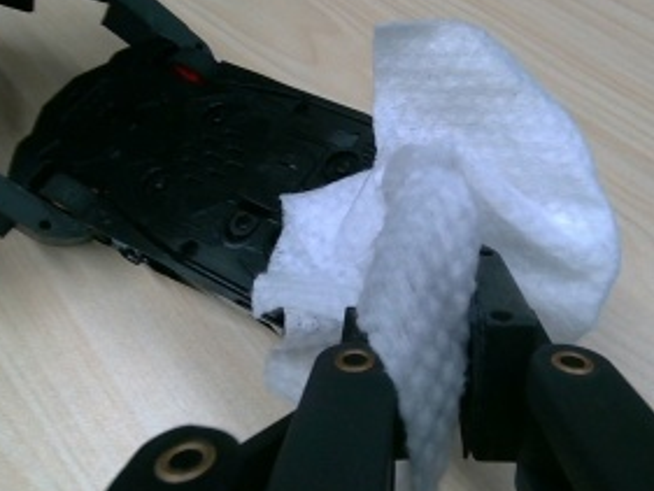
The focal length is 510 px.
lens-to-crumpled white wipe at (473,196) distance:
9 centimetres
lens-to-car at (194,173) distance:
15 centimetres
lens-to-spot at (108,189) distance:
15 centimetres
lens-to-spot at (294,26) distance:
23 centimetres
